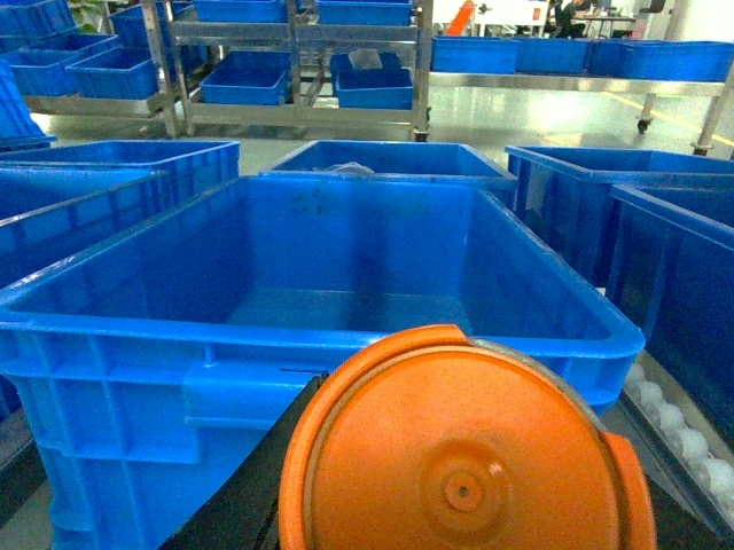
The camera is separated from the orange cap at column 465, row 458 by 6.3 cm.
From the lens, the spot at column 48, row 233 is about 41.4 cm away.
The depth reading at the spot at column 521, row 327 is 37.0 cm.
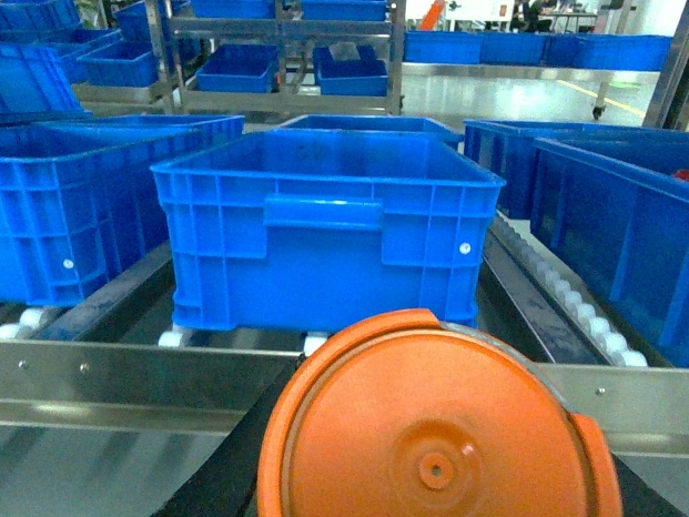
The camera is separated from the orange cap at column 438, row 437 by 6.7 cm.
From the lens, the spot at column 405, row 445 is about 6.7 cm away.
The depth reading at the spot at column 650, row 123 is 112.9 cm.
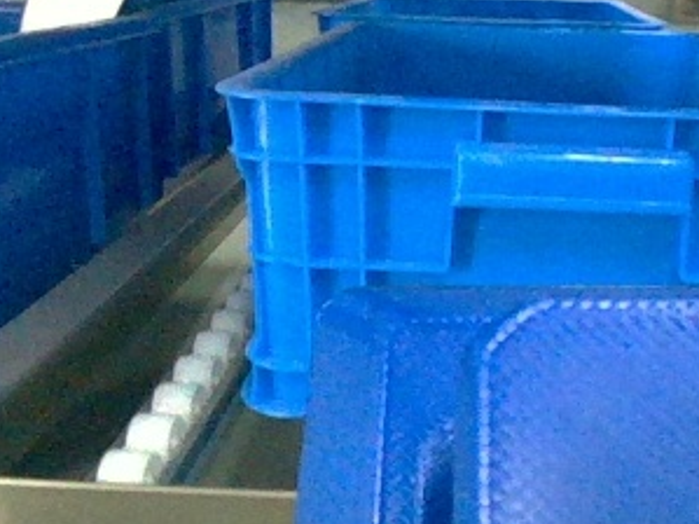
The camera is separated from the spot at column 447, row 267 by 43.7 cm.
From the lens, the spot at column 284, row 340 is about 46.9 cm away.
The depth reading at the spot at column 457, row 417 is 6.0 cm.
